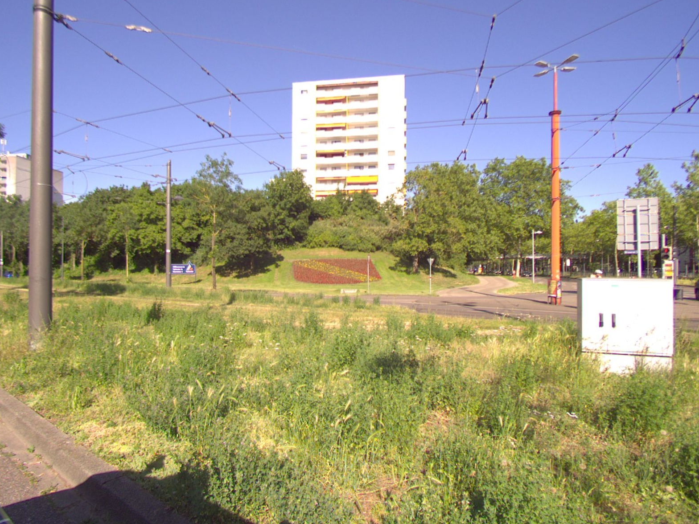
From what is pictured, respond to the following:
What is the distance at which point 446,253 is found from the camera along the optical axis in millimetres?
49261

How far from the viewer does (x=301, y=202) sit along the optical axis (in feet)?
170

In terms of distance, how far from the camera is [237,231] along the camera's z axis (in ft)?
142

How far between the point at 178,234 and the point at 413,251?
1108 inches

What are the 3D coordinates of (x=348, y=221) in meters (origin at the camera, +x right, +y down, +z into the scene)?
(-0.22, -5.02, 56.75)

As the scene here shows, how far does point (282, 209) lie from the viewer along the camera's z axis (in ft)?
170

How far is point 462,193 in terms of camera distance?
7774 cm

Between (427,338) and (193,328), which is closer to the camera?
(193,328)

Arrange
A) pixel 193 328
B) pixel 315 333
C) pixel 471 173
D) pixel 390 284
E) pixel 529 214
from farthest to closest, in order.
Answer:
1. pixel 471 173
2. pixel 529 214
3. pixel 390 284
4. pixel 315 333
5. pixel 193 328

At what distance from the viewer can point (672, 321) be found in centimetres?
659

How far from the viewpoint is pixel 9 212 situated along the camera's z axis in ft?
157

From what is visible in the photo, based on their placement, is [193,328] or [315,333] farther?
[315,333]

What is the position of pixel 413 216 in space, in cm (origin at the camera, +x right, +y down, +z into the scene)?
(623, -435, 4466)

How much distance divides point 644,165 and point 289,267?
147 ft

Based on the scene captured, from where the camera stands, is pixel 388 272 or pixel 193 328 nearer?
pixel 193 328

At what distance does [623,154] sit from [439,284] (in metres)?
32.3

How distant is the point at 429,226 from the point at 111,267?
4535cm

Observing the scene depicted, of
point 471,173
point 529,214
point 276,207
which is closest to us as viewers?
point 276,207

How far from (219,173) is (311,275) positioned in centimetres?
2166

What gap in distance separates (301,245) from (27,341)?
47.5 metres

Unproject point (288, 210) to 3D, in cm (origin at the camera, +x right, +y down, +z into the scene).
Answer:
(-730, -593, 5209)

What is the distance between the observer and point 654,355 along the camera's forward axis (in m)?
6.67

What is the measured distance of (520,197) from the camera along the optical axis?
263 feet
